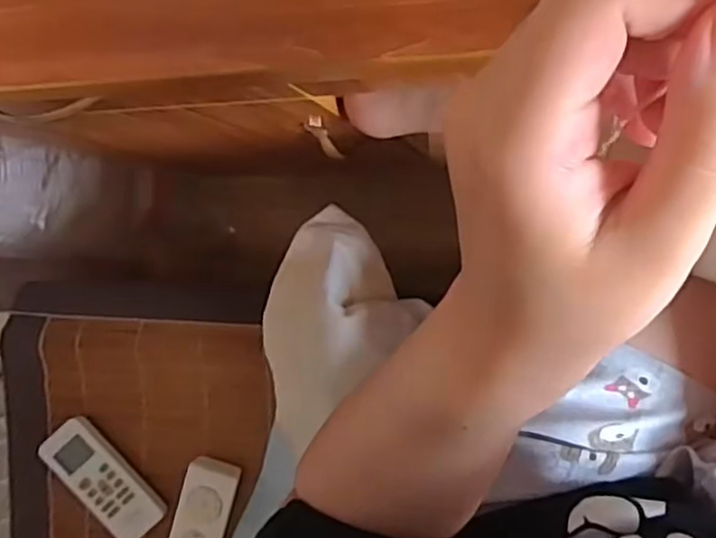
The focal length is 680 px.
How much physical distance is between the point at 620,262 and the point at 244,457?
573 millimetres

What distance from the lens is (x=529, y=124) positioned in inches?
5.99

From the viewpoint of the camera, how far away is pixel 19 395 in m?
0.700

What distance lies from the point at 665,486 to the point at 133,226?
2.590 ft

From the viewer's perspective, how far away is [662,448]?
1.421ft

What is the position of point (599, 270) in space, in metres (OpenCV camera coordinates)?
(0.062, 0.000, 0.168)

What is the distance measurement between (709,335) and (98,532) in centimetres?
60.1

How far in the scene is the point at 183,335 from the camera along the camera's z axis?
667mm

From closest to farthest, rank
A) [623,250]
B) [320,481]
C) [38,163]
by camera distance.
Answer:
[623,250]
[320,481]
[38,163]

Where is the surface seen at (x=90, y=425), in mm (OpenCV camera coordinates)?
(-251, 150, 685)

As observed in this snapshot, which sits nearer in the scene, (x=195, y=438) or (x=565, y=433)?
(x=565, y=433)

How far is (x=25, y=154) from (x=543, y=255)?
2.370 feet

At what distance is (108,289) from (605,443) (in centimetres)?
80.3

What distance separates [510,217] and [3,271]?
0.862m

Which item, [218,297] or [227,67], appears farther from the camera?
[218,297]

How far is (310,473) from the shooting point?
35.6 cm

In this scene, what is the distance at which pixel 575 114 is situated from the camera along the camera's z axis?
152 millimetres

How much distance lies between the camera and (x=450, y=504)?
1.054ft

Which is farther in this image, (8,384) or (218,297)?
(218,297)

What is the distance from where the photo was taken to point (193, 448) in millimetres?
675

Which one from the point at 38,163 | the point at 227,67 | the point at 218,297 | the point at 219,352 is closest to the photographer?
the point at 227,67

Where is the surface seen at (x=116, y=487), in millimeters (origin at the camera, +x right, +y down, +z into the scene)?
(-227, 209, 679)

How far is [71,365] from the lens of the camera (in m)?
0.686
